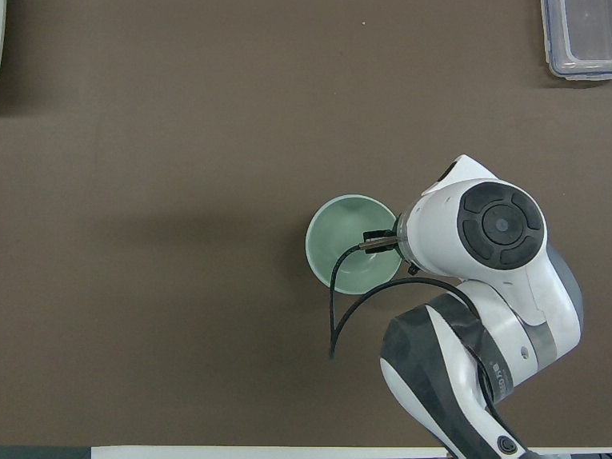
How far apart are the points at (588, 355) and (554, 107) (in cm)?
38.2
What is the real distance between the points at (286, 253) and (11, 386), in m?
0.45
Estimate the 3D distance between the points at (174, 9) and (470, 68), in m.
0.49
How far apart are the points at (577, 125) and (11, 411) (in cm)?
96.7
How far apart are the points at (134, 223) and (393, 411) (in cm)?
48.5
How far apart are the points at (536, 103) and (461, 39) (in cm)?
15.8
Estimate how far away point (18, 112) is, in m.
0.87
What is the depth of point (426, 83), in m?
0.88
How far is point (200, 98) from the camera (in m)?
0.88
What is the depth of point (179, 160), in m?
0.86
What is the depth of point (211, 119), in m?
0.87
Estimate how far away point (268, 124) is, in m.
0.87
